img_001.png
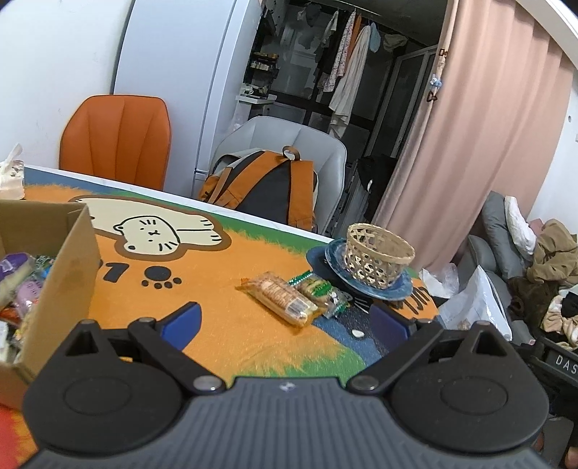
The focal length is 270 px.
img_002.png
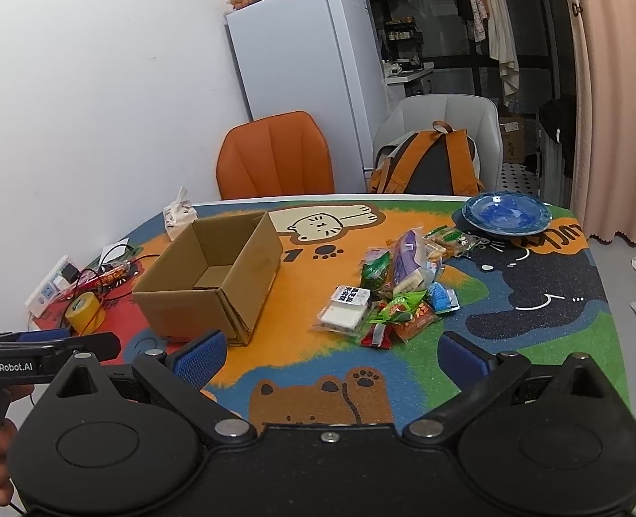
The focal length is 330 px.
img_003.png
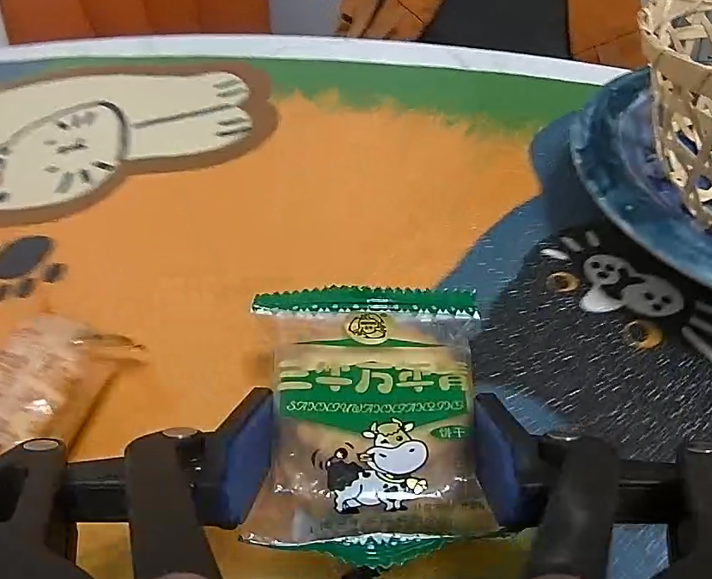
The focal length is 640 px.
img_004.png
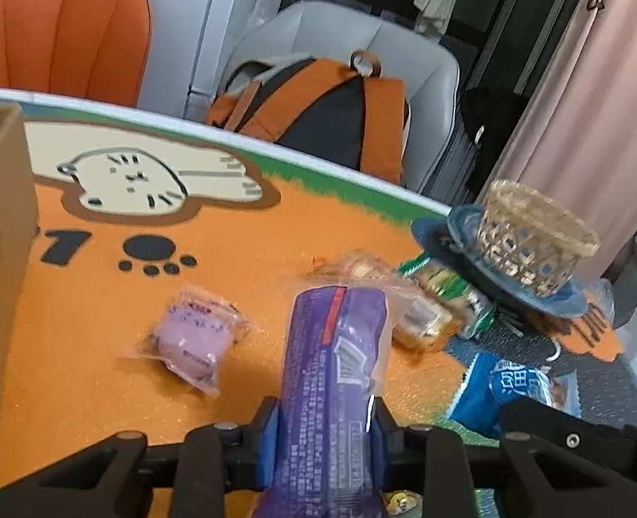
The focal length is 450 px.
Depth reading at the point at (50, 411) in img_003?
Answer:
6.9 in.
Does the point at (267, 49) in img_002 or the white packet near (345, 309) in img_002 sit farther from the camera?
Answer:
The point at (267, 49) in img_002.
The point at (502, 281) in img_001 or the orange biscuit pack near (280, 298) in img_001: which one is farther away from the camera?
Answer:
The point at (502, 281) in img_001.
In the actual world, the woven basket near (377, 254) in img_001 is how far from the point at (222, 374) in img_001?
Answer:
9.7 in.
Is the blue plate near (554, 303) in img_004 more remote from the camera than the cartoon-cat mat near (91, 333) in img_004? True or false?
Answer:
True.
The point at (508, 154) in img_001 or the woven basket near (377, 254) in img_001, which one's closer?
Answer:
The woven basket near (377, 254) in img_001.
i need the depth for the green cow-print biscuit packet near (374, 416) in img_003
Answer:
5.2 in.
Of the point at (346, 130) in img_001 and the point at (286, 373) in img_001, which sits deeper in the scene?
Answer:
The point at (346, 130) in img_001.
